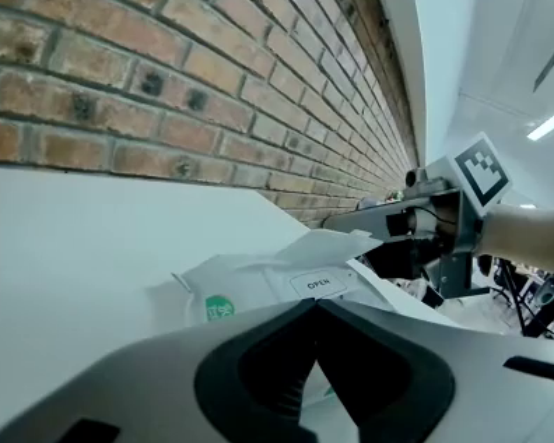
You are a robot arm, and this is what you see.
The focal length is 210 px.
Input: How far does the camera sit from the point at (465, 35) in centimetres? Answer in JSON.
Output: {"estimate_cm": 93.6}
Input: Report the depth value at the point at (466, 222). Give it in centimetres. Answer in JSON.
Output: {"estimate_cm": 13.6}
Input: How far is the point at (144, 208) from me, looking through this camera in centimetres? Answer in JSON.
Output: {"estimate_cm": 28.2}
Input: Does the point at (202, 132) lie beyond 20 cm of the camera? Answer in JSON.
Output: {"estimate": true}
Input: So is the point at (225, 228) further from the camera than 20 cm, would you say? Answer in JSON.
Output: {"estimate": true}
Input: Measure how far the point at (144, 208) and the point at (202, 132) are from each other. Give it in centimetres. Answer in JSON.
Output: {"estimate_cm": 17.2}
